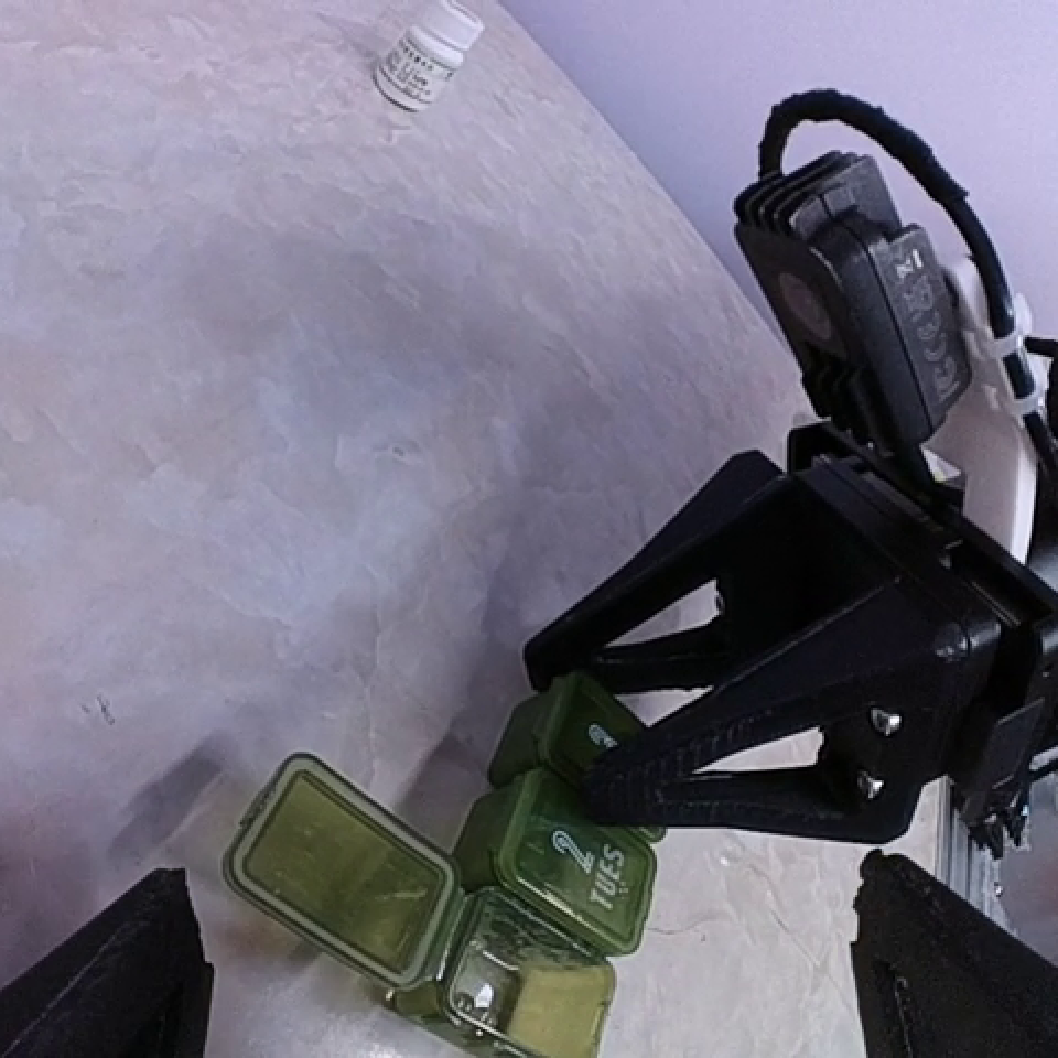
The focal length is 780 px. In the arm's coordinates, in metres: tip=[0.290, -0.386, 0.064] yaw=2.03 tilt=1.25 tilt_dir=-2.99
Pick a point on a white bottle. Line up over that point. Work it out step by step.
White bottle: pixel (419, 65)
Going straight down, the gripper lands at: (366, 945)
Error right in the image ≈ -0.031 m (as if seen from straight overhead; perspective puts the point's pixel right of the landing spot)
Error up in the image ≈ 0.328 m
Image right, in the arm's axes = (cos(yaw), sin(yaw)) = (cos(2.03), sin(2.03)) = (-0.443, 0.896)
Image up, in the arm's axes = (-sin(yaw), cos(yaw)) = (-0.896, -0.443)
Move = error right × image right + error up × image up = -0.031 × (-0.443, 0.896) + 0.328 × (-0.896, -0.443) = (-0.280, -0.173) m
Target = tip + move = (0.290, -0.386) + (-0.280, -0.173) = (0.010, -0.559) m
Distance to move = √((-0.280)² + (-0.173)²) = 0.329 m
Lined up to begin with (within 0.02 m)? 0.329 ≥ 0.02, so no
